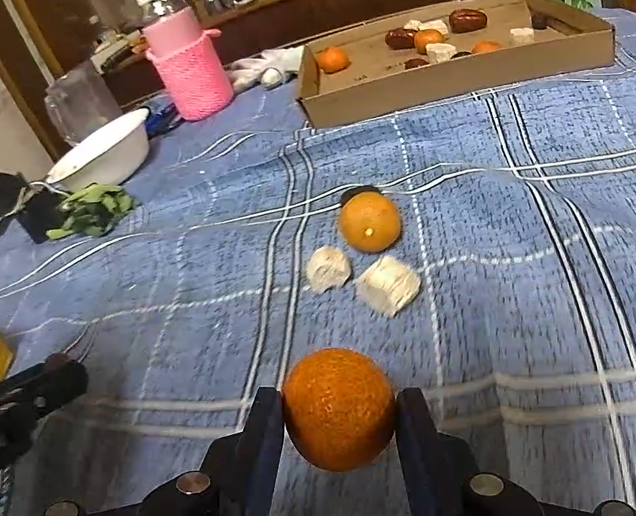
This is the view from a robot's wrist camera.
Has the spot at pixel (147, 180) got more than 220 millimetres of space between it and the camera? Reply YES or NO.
YES
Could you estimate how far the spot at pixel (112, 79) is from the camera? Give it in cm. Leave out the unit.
102.5
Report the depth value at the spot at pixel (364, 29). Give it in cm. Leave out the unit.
50.1
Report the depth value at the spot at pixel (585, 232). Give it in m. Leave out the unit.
0.183
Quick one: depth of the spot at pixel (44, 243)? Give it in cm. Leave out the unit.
43.1
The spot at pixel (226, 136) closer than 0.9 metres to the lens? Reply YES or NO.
YES
